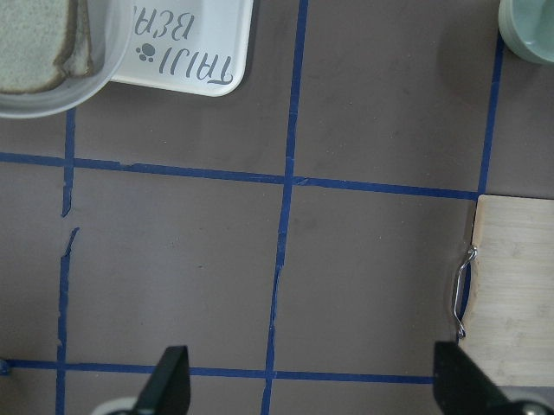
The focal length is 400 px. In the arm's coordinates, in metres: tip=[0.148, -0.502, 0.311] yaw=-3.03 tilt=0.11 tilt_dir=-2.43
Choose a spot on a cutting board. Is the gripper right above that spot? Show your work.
Cutting board: at (508, 320)
Going straight down, the gripper lands at: (266, 243)
Error right in the image: about 0.299 m
Error up in the image: about -0.106 m
Image right, in the arm's axes = (cos(yaw), sin(yaw)) = (cos(-3.03), sin(-3.03)) = (-0.994, -0.111)
Image up, in the arm's axes = (-sin(yaw), cos(yaw)) = (0.111, -0.994)
Move = error right * image right + error up * image up = 0.299 * (-0.994, -0.111) + (-0.106) * (0.111, -0.994) = (-0.309, 0.072) m
Goal = tip + move = (0.148, -0.502) + (-0.309, 0.072) = (-0.161, -0.430) m
Length of the move = sqrt((-0.309)^2 + 0.072^2) = 0.317 m
Lined up (within 0.02 m)? 0.317 >= 0.02, so no
